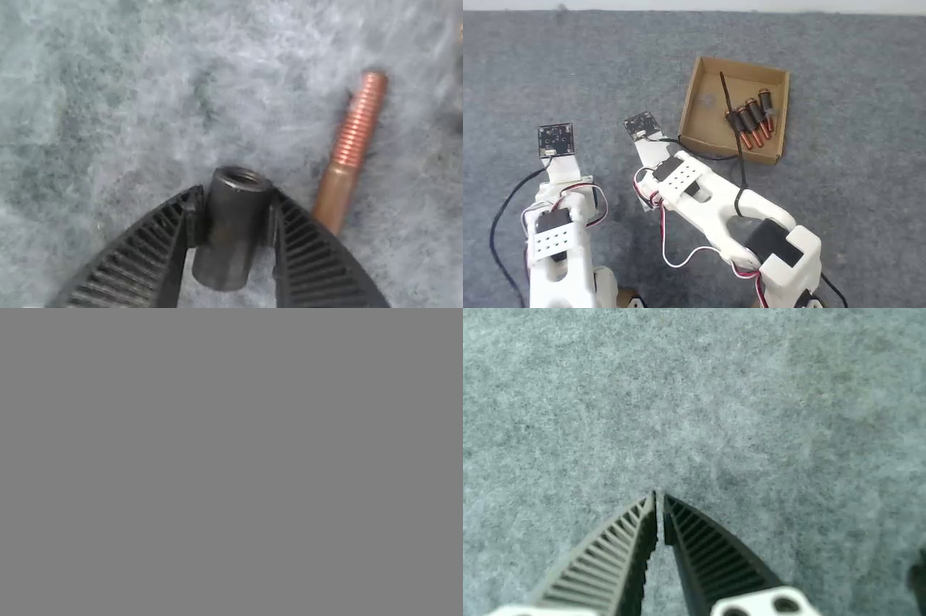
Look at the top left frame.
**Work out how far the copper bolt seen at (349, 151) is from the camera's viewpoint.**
It's 0.111 m away.

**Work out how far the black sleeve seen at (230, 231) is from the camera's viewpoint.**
It's 0.113 m away.

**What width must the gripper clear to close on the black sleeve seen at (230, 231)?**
Probably around 0.018 m.

